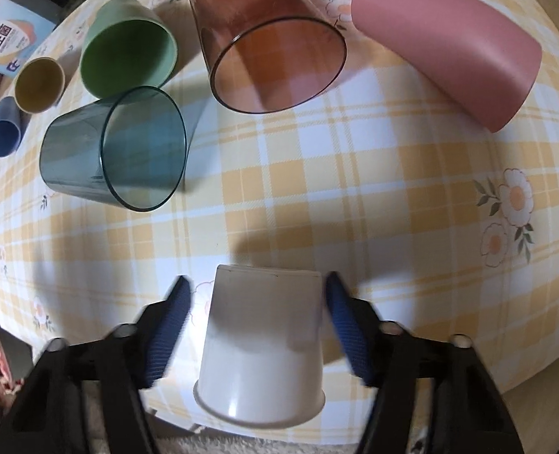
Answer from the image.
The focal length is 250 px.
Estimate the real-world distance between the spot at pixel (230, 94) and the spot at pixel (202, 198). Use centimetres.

Best guess: 6.5 centimetres.

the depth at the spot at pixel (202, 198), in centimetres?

The camera is 14.8 centimetres from the spot at pixel (202, 198).

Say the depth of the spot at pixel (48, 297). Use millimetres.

Looks like 187 millimetres.

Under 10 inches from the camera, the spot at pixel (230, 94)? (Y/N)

Y.

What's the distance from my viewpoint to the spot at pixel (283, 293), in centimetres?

Its depth is about 9.3 centimetres.

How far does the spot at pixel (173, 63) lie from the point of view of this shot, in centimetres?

14.3 centimetres from the camera.

